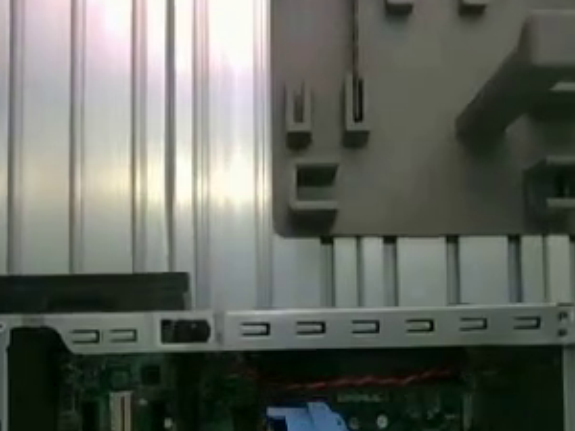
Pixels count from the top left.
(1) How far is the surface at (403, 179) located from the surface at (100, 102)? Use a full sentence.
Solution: Taking depth into account, the surface at (403, 179) and the surface at (100, 102) are 20.1 cm apart.
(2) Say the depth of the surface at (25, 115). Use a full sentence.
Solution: Measured from the camera, the surface at (25, 115) is 49.8 cm away.
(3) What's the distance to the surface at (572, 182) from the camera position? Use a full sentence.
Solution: The distance from the camera to the surface at (572, 182) is 46.8 cm.
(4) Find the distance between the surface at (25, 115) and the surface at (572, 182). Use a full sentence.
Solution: Measured in 3D, the distance from the surface at (25, 115) to the surface at (572, 182) is 34.6 cm.
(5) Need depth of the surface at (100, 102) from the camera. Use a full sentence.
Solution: From the viewpoint of this photo, the surface at (100, 102) is 50.1 cm away.
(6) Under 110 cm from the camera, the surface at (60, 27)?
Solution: yes
